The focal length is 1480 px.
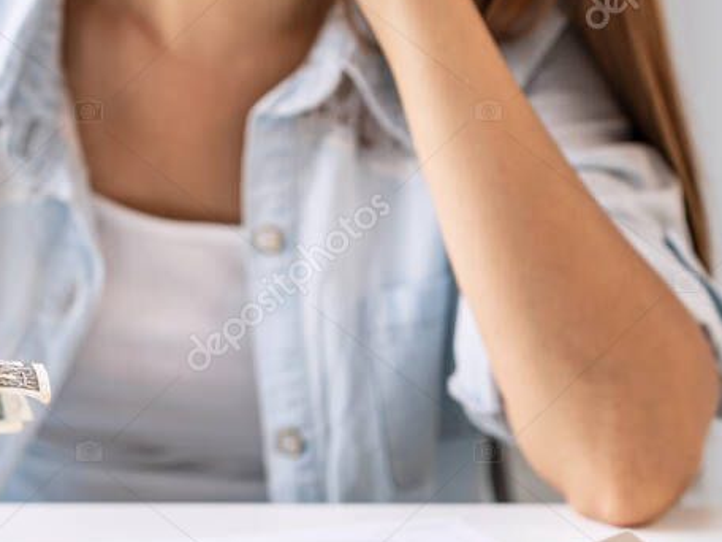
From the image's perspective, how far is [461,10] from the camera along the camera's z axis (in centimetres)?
124

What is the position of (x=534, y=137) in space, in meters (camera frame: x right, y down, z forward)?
(0.14, -0.10, 1.20)

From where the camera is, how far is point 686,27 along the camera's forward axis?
2135 mm

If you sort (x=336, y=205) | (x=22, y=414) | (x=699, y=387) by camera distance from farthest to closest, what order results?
(x=336, y=205) > (x=699, y=387) > (x=22, y=414)

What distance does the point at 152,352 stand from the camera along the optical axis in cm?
137

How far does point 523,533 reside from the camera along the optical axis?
101cm

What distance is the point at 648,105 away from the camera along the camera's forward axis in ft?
4.66

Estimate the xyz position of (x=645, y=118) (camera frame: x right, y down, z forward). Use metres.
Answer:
(0.26, -0.14, 1.43)

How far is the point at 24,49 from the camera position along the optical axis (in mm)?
1348

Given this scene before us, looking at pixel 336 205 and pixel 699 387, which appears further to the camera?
pixel 336 205

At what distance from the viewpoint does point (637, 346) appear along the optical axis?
1152 millimetres

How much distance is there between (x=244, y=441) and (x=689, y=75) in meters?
1.02

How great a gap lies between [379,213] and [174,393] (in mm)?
260

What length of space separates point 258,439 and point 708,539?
1.66 feet

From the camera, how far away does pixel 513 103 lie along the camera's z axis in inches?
47.4

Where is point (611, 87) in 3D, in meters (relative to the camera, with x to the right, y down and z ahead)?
(0.24, -0.17, 1.47)

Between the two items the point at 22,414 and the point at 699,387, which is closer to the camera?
the point at 22,414

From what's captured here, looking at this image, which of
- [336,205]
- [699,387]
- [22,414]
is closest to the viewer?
[22,414]

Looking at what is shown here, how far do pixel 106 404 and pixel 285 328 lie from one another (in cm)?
18

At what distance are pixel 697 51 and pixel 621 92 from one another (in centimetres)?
73

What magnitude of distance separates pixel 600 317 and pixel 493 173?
14 centimetres

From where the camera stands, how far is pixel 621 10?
1.42 meters

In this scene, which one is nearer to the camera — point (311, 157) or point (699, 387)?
point (699, 387)
